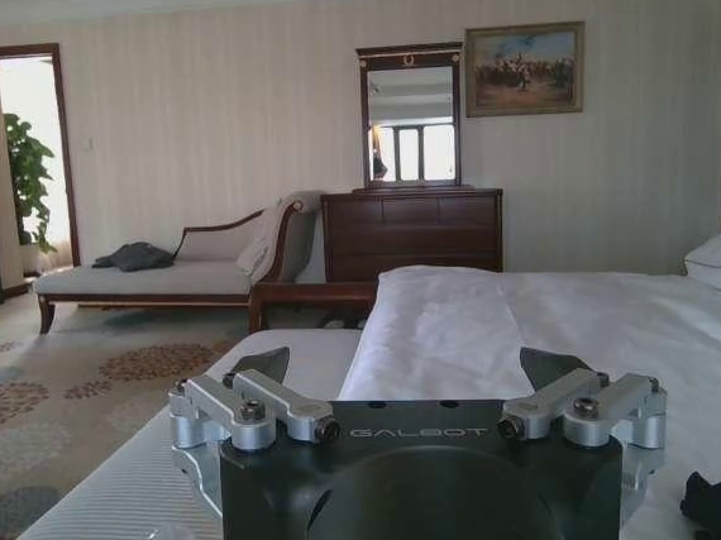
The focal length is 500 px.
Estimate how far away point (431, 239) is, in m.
3.069
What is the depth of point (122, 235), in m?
3.728
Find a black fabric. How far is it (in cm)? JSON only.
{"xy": [137, 256], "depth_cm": 327.1}
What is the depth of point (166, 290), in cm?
301.4
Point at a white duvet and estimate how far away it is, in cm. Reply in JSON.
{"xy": [445, 331], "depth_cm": 104.2}
